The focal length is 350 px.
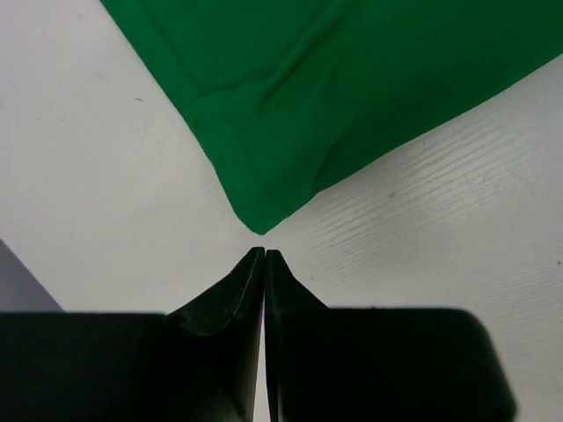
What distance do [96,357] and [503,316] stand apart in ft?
0.746

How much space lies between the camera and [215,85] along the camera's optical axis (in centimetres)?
18.4

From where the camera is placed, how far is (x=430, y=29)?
0.485 feet

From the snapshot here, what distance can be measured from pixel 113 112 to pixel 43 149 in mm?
69

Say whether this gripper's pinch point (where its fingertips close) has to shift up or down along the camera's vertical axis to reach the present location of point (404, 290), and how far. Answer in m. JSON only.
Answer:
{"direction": "down", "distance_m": 0.028}

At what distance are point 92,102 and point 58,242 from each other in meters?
0.123

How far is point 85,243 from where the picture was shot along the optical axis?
0.262 meters

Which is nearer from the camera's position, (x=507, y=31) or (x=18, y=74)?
(x=507, y=31)

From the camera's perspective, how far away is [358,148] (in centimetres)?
17.2

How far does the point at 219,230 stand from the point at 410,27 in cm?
15.4

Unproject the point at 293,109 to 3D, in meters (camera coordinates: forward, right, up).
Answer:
(0.174, 0.008, 0.054)

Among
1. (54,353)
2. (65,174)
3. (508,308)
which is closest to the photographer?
(54,353)

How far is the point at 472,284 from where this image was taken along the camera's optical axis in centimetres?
19.5

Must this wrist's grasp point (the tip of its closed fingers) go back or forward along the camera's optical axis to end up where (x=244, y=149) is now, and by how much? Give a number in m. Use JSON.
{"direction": "forward", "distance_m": 0.040}

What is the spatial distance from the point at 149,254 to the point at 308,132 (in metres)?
0.150

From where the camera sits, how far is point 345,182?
191 millimetres

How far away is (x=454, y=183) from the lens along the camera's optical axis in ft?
0.580

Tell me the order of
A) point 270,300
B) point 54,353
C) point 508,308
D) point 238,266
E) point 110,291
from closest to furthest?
point 54,353
point 270,300
point 238,266
point 508,308
point 110,291

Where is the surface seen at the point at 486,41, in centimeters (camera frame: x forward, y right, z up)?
(14.5, 8.9, 7.5)

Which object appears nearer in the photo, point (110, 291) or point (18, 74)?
point (18, 74)

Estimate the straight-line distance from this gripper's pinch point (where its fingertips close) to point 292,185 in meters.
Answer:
0.052

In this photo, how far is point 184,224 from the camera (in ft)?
0.758

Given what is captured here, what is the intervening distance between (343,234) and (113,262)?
0.177 m

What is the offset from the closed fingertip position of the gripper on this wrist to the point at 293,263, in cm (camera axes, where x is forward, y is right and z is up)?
(7.1, 1.6, -1.3)

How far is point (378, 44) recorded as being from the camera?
15.4cm

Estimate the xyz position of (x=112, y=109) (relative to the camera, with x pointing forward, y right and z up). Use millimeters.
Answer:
(211, -103, 66)
